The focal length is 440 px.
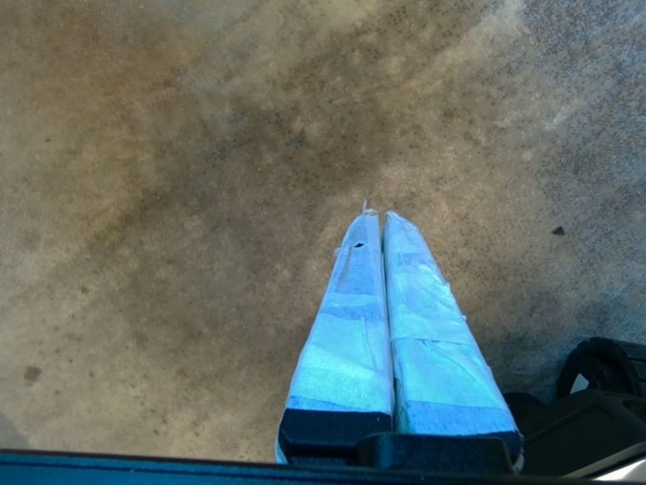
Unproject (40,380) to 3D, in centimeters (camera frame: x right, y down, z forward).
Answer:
(-35.4, 17.3, 56.0)

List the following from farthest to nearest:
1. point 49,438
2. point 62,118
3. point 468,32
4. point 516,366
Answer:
1. point 49,438
2. point 516,366
3. point 62,118
4. point 468,32

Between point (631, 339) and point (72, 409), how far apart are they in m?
0.70

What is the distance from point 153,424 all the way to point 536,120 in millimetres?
586

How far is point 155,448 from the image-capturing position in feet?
1.89

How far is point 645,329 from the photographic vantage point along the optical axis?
516 mm

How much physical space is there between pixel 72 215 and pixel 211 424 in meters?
0.30

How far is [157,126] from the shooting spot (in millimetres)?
483

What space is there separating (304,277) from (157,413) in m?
0.26

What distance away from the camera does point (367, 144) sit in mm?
481

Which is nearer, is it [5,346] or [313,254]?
[313,254]

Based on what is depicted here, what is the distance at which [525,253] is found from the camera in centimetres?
50.1

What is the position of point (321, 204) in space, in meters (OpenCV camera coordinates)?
(-0.002, -0.043, 0.497)

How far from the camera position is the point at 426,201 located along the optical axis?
0.49 metres

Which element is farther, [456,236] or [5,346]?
[5,346]

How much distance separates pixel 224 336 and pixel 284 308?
0.08 metres

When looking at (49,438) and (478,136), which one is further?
(49,438)

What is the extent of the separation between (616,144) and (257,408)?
1.707 feet

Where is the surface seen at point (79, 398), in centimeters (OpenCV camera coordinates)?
(-30.8, 19.7, 56.3)

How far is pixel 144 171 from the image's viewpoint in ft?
1.62

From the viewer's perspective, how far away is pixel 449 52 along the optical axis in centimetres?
45.7

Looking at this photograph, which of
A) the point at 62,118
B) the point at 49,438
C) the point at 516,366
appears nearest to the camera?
the point at 62,118

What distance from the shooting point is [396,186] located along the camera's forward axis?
49.0 centimetres
